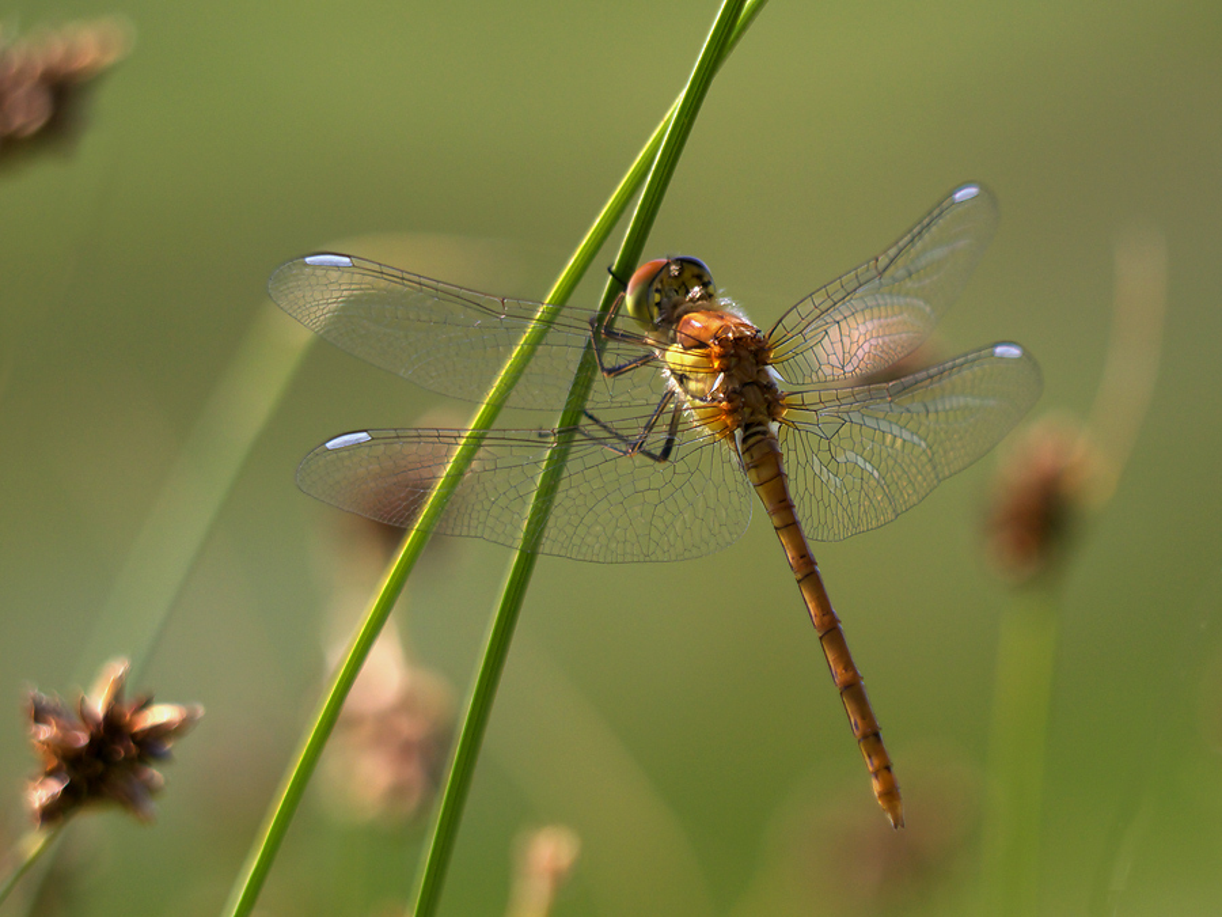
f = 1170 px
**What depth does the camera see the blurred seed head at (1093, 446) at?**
0.096m

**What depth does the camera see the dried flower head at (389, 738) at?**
0.094m

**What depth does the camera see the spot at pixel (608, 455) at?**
0.083m

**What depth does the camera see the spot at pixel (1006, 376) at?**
0.090m

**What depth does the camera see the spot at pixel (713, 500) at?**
0.087m

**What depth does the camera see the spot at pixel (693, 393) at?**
0.088m

